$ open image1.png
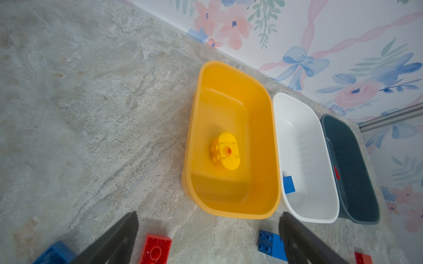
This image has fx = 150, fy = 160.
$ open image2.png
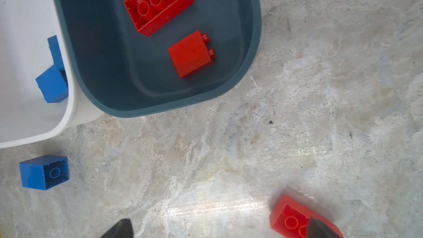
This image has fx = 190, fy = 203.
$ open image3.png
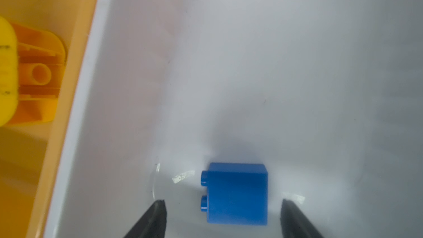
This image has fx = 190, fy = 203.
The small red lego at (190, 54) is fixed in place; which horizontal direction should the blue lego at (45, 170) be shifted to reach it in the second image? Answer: right
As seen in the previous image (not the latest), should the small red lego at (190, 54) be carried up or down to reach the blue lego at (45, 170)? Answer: down
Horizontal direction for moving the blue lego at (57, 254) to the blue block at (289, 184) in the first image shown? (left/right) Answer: right
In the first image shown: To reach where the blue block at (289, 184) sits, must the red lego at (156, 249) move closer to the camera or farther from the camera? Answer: farther
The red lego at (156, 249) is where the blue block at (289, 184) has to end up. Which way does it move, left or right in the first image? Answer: left
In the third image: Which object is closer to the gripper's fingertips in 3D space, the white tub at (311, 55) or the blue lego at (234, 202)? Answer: blue lego
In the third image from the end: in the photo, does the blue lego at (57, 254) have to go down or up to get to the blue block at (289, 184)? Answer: up
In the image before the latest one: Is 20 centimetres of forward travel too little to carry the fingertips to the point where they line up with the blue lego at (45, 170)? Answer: No
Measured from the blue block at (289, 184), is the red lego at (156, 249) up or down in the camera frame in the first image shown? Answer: down
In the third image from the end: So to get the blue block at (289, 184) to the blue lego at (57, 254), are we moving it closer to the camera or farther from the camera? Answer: closer
